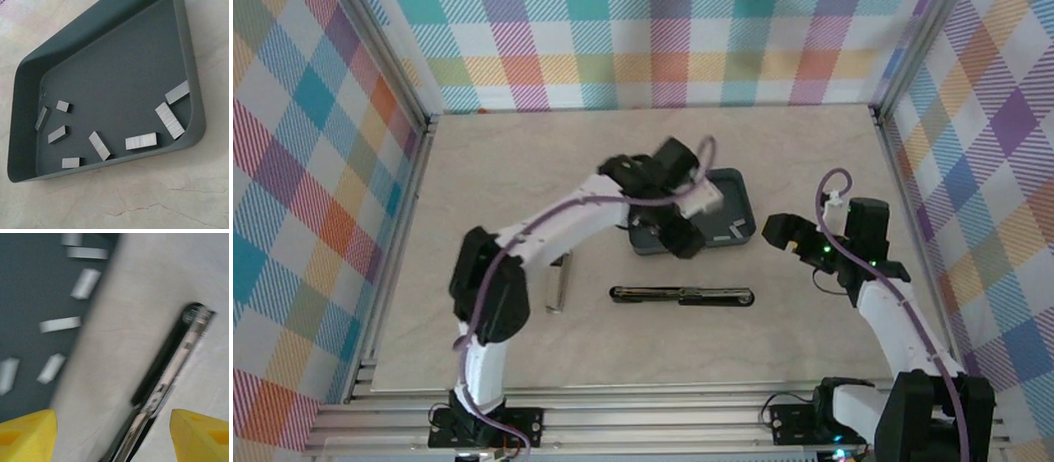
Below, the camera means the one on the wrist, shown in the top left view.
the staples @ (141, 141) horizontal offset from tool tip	2.7 cm right
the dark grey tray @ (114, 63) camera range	31.4 cm
